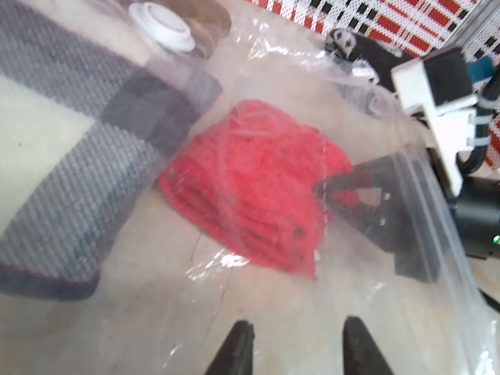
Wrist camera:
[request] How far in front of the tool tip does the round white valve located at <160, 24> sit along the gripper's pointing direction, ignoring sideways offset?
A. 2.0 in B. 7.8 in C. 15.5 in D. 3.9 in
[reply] B.
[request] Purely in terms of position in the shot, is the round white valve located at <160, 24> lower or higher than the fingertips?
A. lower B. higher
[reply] B.
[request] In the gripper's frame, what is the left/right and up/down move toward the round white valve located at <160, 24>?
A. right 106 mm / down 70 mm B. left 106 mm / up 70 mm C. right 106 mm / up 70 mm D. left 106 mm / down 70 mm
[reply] B.
